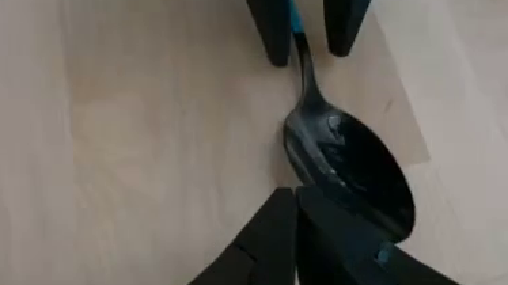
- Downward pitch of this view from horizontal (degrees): 62
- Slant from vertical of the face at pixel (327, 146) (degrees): 78
